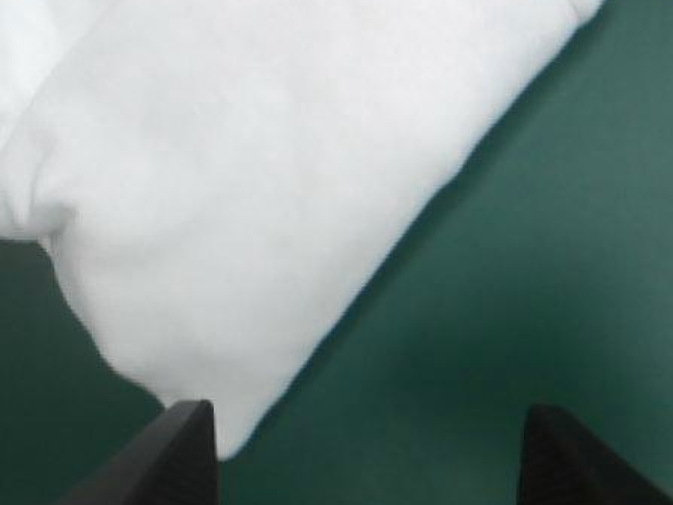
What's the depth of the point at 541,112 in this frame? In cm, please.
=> 20.3 cm
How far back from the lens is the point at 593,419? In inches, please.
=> 7.7 in
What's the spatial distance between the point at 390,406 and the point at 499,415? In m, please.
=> 0.030 m
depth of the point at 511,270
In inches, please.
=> 8.0 in
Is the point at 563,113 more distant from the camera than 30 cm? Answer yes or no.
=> no
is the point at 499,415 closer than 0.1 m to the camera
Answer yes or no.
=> no
